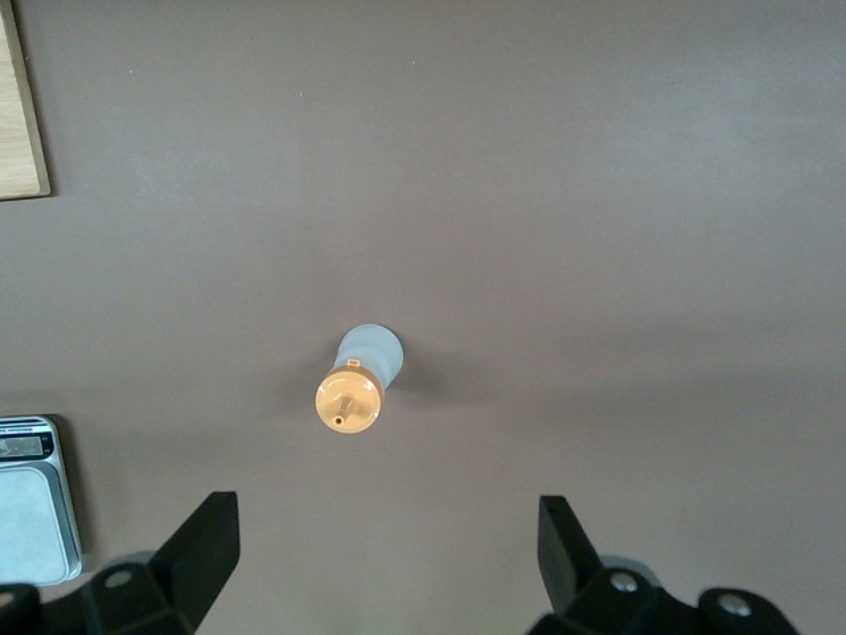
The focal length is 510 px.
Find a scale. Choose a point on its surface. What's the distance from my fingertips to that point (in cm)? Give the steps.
Where the fingertips would meet: pixel (392, 506), depth ≈ 16.4 cm
Scale: pixel (40, 539), depth ≈ 57.7 cm
Forward = object depth - fingertip depth = 57.7 - 16.4 = 41.3 cm
Right of the fingertips ≈ -42.8 cm
Down from the fingertips ≈ 19.0 cm
Distance = √(forward² + right² + down²) = √(41.3² + (-42.8)² + 19.0²) = 62.4 cm
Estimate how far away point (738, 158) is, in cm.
52.4
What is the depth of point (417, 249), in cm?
54.8
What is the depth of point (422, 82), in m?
0.518
